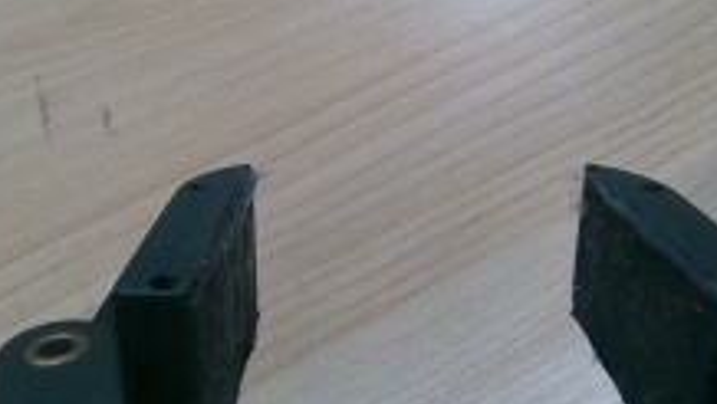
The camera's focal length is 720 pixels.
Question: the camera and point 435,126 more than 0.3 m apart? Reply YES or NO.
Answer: NO

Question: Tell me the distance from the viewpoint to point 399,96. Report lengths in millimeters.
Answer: 232

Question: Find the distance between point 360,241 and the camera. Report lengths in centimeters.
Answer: 20.2

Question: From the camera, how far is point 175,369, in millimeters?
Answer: 76

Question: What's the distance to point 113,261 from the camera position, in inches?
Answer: 8.3

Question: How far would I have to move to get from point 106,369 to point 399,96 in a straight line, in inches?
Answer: 7.0

